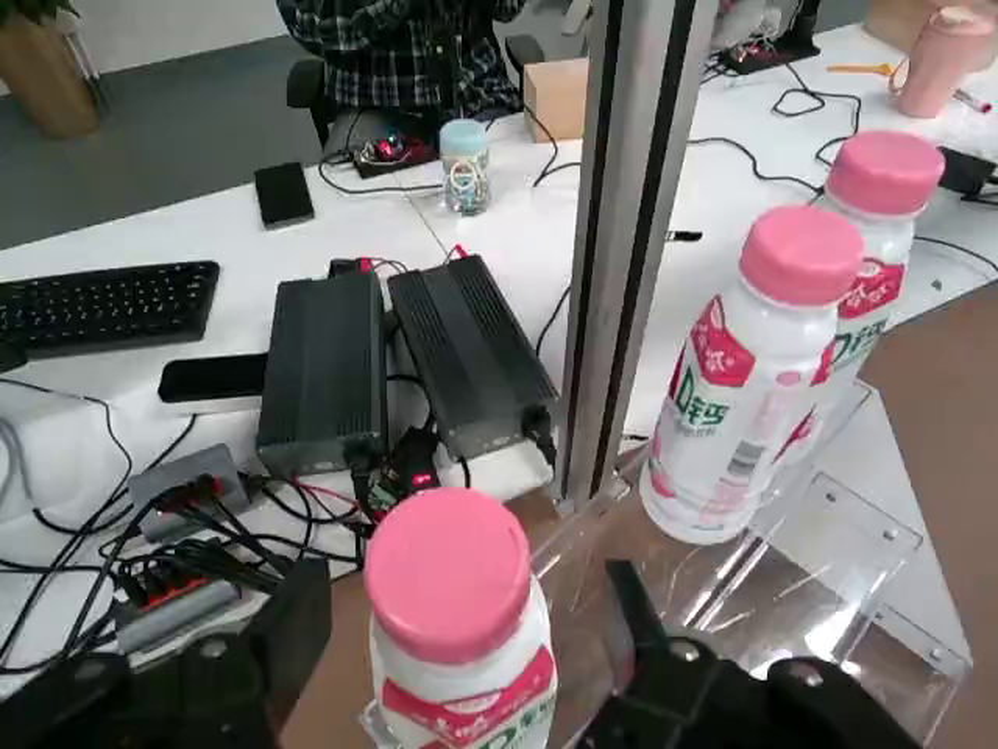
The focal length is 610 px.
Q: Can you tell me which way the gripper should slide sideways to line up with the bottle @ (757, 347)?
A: Right.
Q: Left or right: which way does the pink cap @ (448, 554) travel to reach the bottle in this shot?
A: Right.
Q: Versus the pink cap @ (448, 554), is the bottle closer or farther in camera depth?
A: Farther.
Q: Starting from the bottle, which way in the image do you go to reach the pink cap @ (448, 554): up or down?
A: Down.
